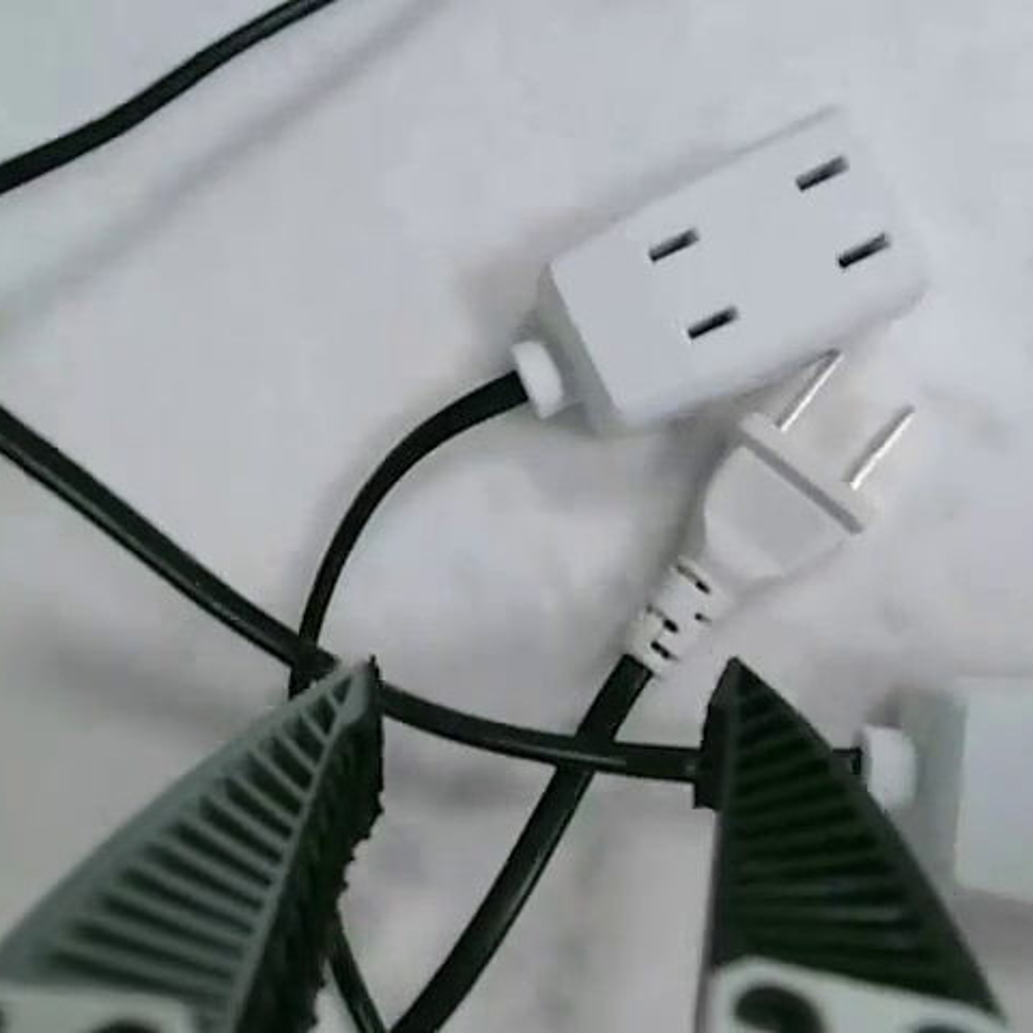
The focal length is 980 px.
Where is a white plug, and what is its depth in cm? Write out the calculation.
Position in the image: (777, 257)
Endpoints: (660, 200), (759, 387)
Apparent size = sqrt((759 - 660)**2 + (387 - 200)**2) = 212 px
True size ~ 2.7 cm
Distance = focal length * true size / apparent size = 980 * 2.7 / 212 = 12.5 cm
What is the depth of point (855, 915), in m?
0.088
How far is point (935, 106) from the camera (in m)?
0.145
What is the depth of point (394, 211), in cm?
15.9
